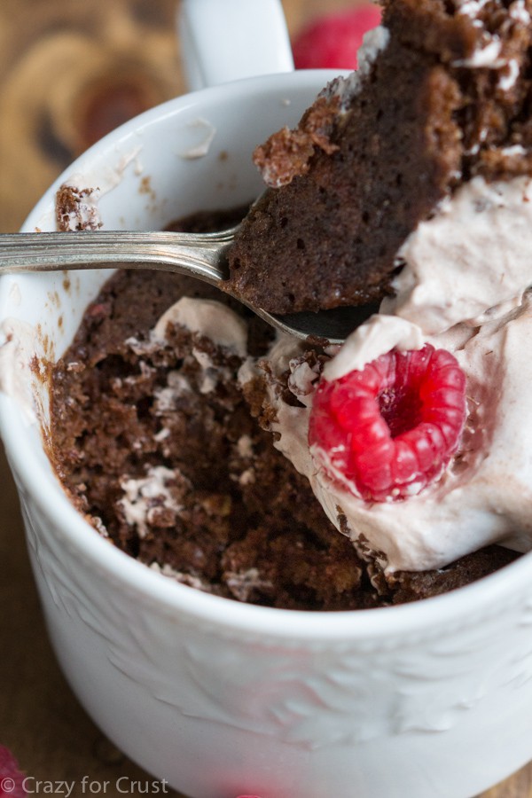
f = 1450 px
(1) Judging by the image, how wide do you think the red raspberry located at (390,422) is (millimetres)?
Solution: 21 mm
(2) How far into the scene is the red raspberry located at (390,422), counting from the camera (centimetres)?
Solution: 18.9 cm
